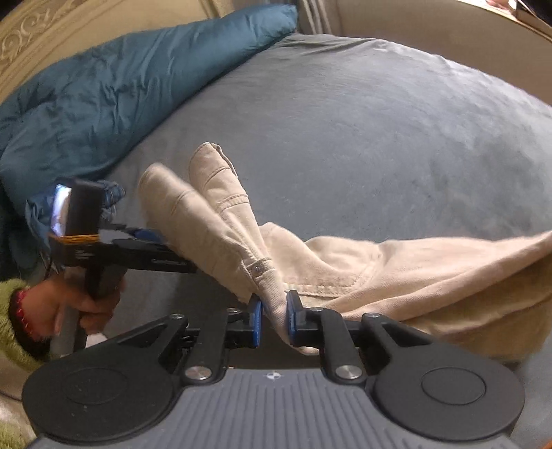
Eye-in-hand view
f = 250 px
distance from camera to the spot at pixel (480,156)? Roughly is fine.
The depth is 26 cm.
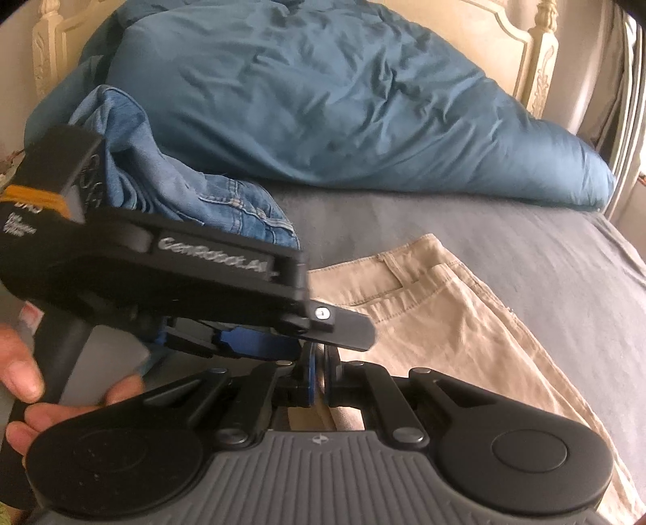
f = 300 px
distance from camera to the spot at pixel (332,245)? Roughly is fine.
The depth is 31 cm.
